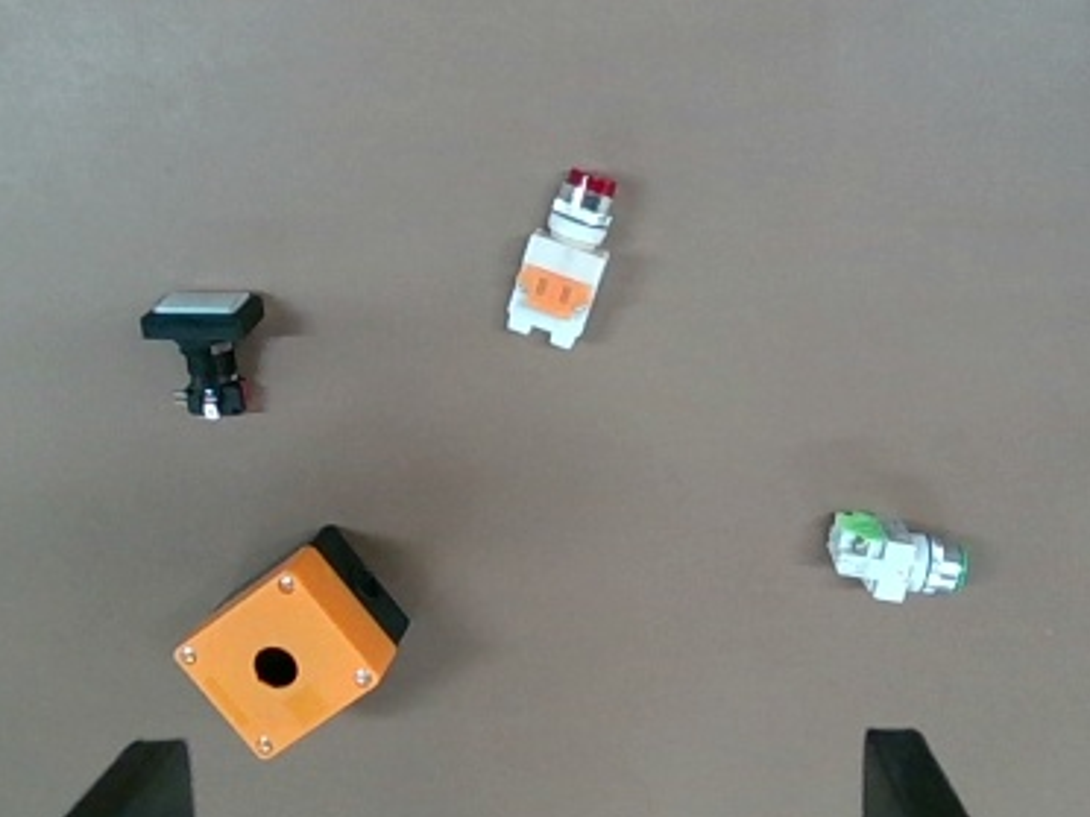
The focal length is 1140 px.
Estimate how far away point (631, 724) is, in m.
0.60
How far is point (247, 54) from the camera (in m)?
0.54
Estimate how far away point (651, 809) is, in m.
0.61
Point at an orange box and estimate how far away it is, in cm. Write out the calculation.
Location: (300, 642)
Endpoints: (219, 710), (380, 582)
Size in pixels = √((380 − 219)² + (710 − 582)²) = 206 px
Real size ≈ 9.7 cm
Distance from the camera = focal length × real size / size in pixels = 1140 × 9.7 / 206 = 53.7 cm
